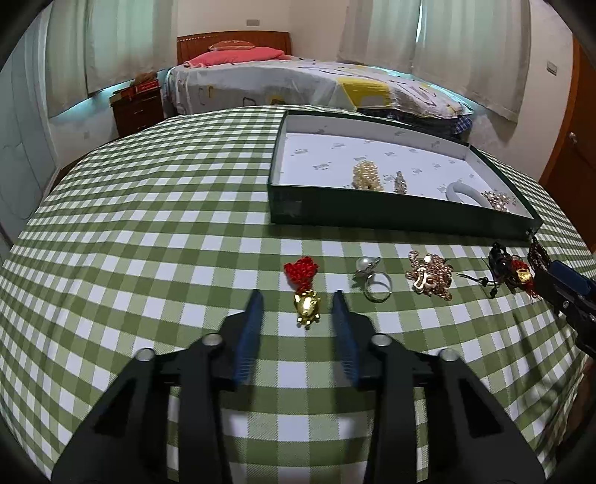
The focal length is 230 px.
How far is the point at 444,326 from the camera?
0.12 m

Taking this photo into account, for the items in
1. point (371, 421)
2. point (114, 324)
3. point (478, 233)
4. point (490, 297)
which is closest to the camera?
point (371, 421)

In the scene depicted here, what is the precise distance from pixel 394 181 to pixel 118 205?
0.30m

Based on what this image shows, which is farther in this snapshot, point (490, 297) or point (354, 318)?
point (490, 297)

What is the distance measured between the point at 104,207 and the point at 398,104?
2.669ft

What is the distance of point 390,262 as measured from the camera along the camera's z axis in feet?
0.51

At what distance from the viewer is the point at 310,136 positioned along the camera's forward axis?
12.10 inches

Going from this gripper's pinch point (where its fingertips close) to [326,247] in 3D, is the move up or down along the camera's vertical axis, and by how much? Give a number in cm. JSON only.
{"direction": "up", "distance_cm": 3.0}

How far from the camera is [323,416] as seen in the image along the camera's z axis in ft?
0.28

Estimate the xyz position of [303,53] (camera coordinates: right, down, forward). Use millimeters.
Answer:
(64, -2189, 2042)

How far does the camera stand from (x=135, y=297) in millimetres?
123

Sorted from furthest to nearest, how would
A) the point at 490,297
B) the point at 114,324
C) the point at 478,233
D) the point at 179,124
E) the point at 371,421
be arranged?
the point at 179,124
the point at 478,233
the point at 490,297
the point at 114,324
the point at 371,421

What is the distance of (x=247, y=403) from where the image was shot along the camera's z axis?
90mm

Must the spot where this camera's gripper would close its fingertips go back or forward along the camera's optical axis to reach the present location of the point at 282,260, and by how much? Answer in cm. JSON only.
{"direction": "forward", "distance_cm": 2.3}

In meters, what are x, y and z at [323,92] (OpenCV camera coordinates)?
(0.064, -0.375, 0.495)

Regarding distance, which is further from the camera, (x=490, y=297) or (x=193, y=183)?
(x=193, y=183)

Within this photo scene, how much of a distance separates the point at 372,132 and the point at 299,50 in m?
2.73

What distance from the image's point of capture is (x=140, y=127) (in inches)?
57.39

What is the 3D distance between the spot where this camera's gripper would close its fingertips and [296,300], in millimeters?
1

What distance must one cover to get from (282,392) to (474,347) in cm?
12.5

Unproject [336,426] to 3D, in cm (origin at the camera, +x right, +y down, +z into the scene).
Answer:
(1.8, 9.0, 8.3)

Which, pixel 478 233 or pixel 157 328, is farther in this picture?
pixel 478 233

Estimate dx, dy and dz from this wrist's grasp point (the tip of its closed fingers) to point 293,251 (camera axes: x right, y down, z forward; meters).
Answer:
(-0.003, -0.027, 0.029)

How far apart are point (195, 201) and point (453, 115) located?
1449mm

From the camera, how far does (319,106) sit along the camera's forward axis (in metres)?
0.48

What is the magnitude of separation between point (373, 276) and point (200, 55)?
7.802ft

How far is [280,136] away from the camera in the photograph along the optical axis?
0.24 m
